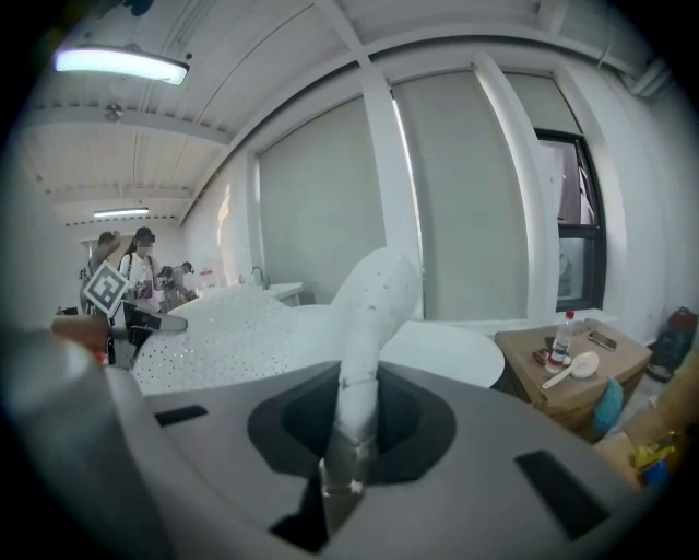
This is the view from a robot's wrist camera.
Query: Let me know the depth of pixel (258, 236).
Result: About 1.83 m.
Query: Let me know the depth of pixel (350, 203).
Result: About 1.31 m.
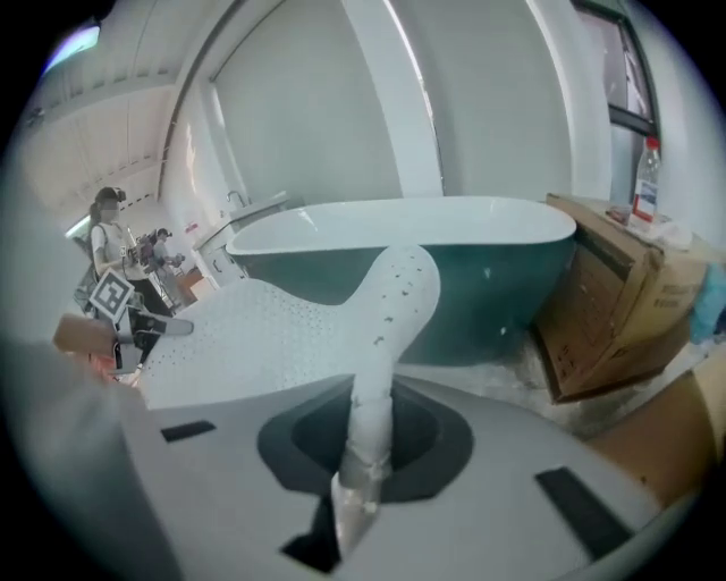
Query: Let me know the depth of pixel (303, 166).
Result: About 1.07 m.
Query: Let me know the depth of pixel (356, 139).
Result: About 0.85 m.
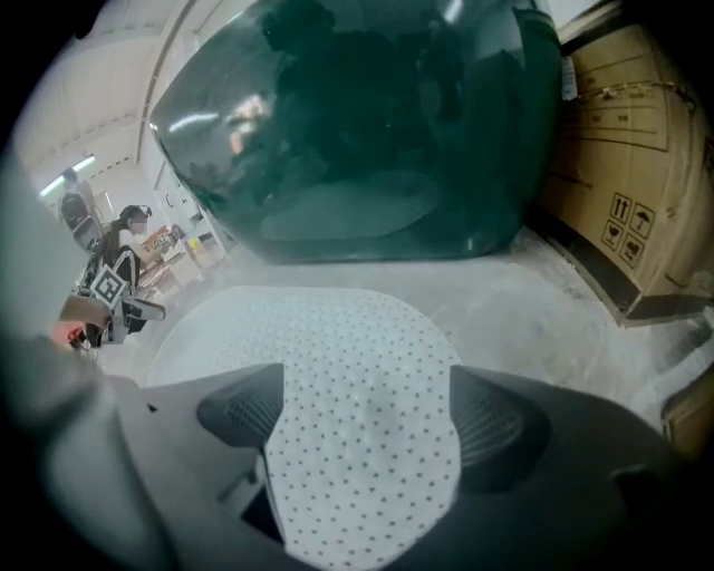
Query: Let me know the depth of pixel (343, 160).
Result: About 0.22 m.
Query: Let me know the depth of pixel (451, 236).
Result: About 0.28 m.
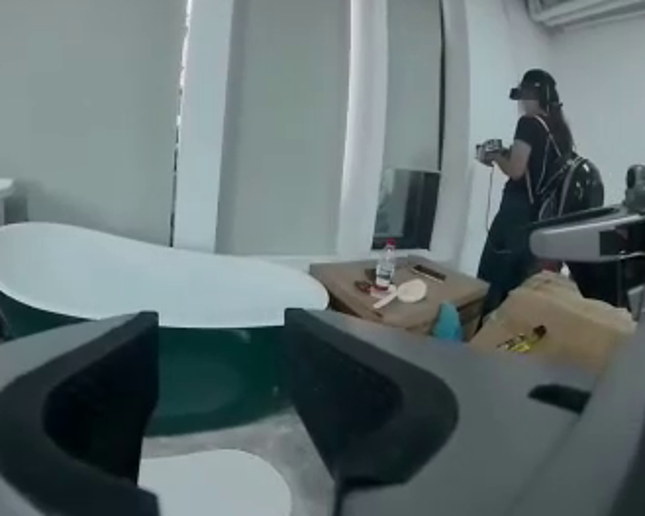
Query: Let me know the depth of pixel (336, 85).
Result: About 1.62 m.
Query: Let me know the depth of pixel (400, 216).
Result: About 2.40 m.
